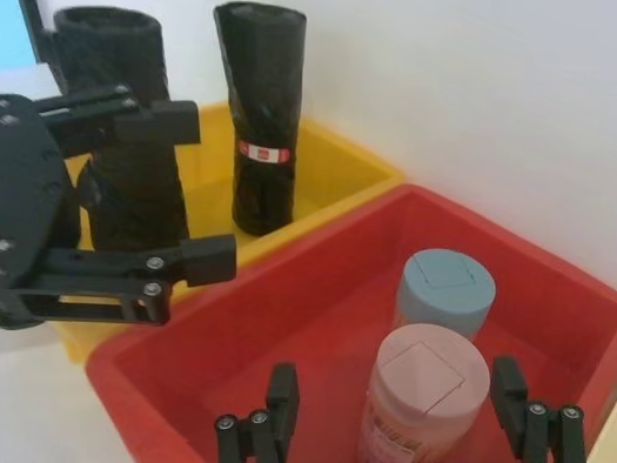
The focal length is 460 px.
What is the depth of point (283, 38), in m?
0.269
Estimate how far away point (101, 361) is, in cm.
18.7
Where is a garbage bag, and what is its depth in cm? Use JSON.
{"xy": [262, 108], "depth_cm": 29.5}
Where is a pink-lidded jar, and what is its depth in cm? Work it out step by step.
Location: (424, 374)
Edges: (368, 389), (481, 407)
Size in the image = sqrt((481 - 368)^2 + (407 - 389)^2) = 114 px
Actual size: about 4.7 cm
Depth = focal length * actual size / size in the image = 460 * 4.7 / 114 = 19.0 cm
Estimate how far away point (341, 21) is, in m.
0.342
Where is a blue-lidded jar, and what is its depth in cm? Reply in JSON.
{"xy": [446, 284], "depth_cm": 23.5}
